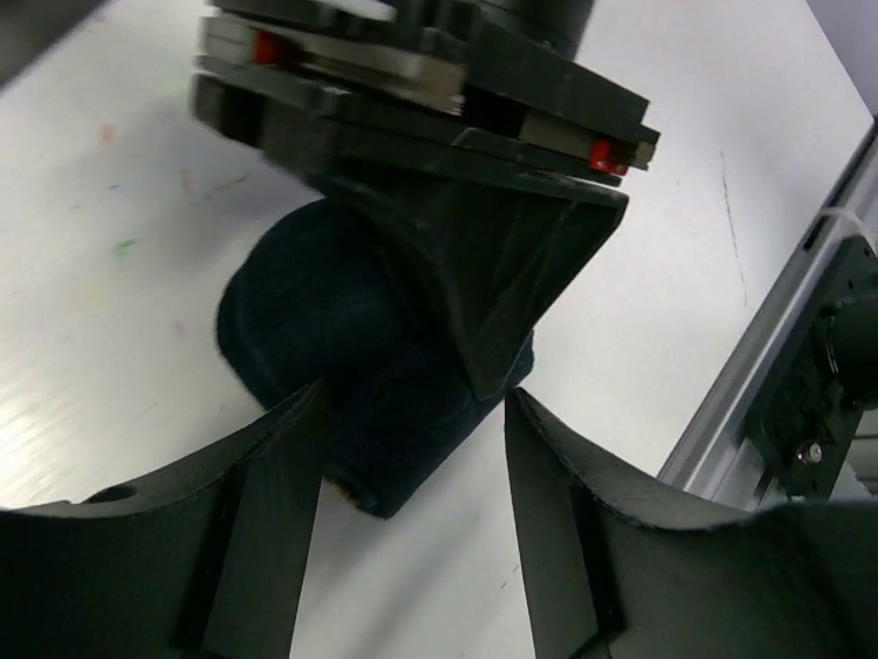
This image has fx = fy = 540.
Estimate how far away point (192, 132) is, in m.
0.186
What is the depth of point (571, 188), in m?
0.127
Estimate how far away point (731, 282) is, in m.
0.313
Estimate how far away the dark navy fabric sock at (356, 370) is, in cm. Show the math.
True size ≈ 9.5 cm
Endpoints: (255, 246), (436, 467)
Size in pixels = √((436 − 255)² + (467 − 246)²) = 286 px
Depth = focal length × true size ÷ size in pixels = 540 × 9.5 ÷ 286 = 17.9 cm
